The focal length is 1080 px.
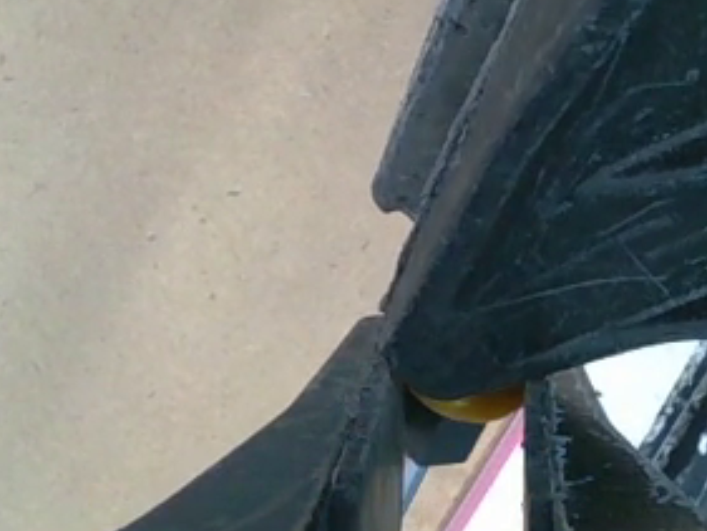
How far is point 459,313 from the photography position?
4.44 inches

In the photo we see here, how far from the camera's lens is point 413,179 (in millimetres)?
129

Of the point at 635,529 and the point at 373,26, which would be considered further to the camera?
the point at 373,26

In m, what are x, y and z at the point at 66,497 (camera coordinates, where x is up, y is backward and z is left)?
(-0.055, -0.281, 0.067)

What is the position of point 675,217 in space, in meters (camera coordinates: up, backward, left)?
(0.004, -0.100, -0.031)

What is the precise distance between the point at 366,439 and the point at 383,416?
0.010 meters

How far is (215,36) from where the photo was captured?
0.844 feet

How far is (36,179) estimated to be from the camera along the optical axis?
0.856ft

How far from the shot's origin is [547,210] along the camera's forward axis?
10.0cm

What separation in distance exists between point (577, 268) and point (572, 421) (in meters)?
0.015

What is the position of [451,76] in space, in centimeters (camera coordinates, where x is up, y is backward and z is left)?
(2.1, -11.7, -1.1)

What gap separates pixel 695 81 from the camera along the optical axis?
8.7 centimetres

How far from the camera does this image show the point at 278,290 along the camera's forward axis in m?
0.275

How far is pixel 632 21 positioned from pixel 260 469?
49 mm

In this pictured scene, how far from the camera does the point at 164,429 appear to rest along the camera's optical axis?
28.0cm

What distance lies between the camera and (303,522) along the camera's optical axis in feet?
0.275

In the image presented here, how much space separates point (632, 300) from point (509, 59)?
0.031 meters

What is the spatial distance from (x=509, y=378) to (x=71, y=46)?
0.169m
